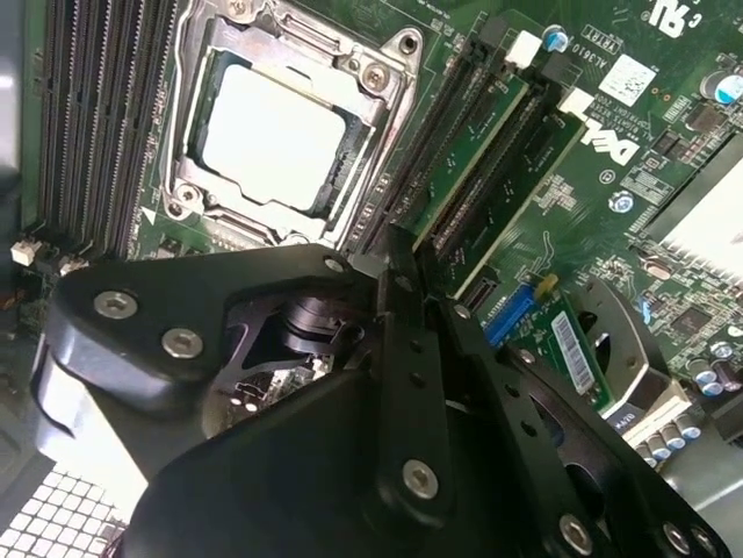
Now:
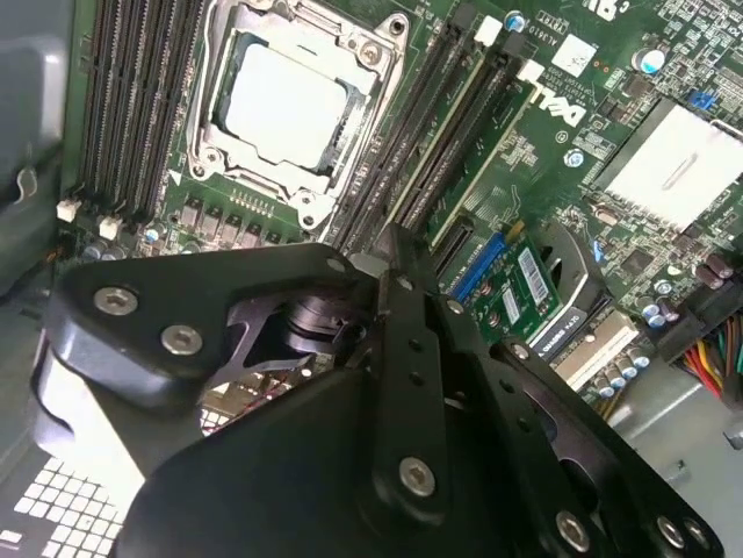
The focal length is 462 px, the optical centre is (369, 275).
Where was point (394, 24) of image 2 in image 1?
[405, 42]
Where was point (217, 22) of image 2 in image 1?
[191, 38]
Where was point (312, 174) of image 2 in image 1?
[306, 217]
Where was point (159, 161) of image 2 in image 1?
[128, 197]
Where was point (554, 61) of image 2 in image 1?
[602, 86]
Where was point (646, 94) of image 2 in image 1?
[716, 128]
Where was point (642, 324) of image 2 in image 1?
[694, 391]
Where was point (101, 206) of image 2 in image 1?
[62, 249]
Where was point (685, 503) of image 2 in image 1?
on the gripper
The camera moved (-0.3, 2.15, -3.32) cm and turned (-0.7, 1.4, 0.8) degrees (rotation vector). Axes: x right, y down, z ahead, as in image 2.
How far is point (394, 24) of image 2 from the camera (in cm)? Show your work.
In image 1: (405, 42)
Lens distortion: small
Corrected for the turn = (405, 42) rotated by (0.7, -1.4, -0.8) degrees = (391, 35)
Disparity in y = 35 - 24 = 11 px
Pixels from centre = 35 - 275 = -240 px
Depth = (focal length * move down - pixels from centre * move ahead) / disparity = (462 * 2.15 - (-240) * (-3.32)) / 11 = (993.3 - 796.8) / 11 = 196.5 / 11 = 17.9 cm
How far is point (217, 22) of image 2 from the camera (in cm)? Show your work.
In image 1: (191, 38)
Lens distortion: small
Corrected for the turn = (191, 38) rotated by (0.7, -1.4, -0.8) degrees = (173, 31)
Disparity in x = 173 - 217 = -44 px
Pixels from centre = 173 - 369 = -196 px
Depth = (focal length * move right - pixels from centre * move ahead) / disparity = (462 * (-0.3) - (-196) * (-3.32)) / (-44) = (-138.6 - 650.72) / (-44) = -789.32 / (-44) = 17.9 cm
